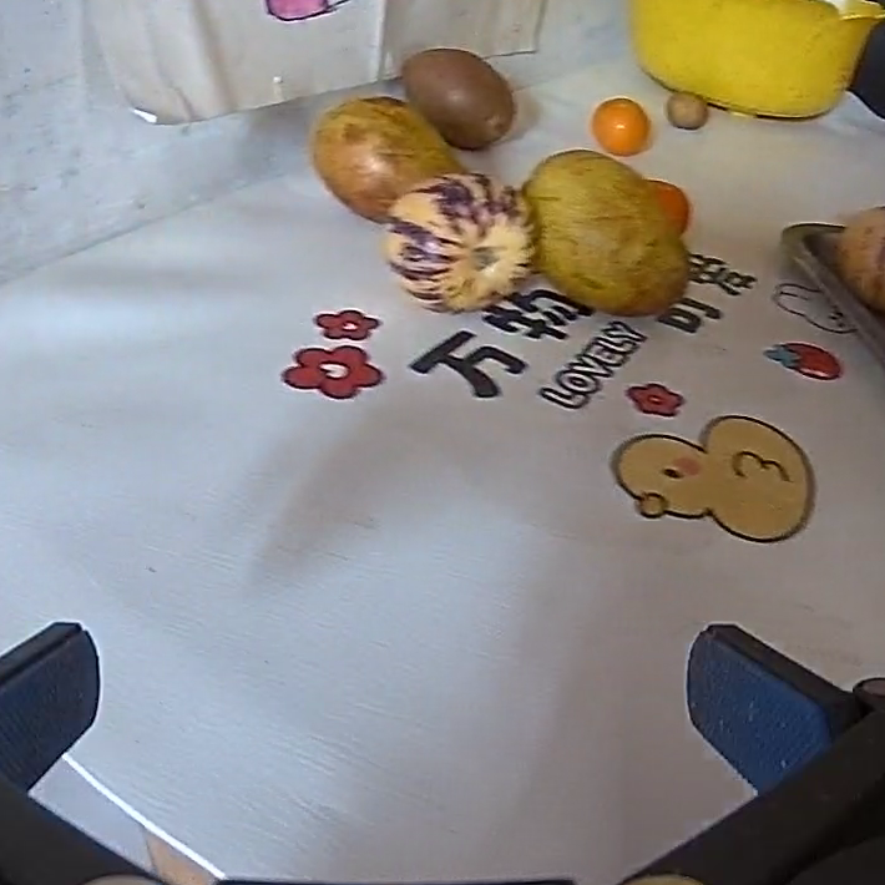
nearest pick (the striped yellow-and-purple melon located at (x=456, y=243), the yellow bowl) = striped yellow-and-purple melon
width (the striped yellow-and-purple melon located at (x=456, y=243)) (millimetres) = 51
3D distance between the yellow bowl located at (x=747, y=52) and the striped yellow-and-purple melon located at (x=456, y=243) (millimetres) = 378
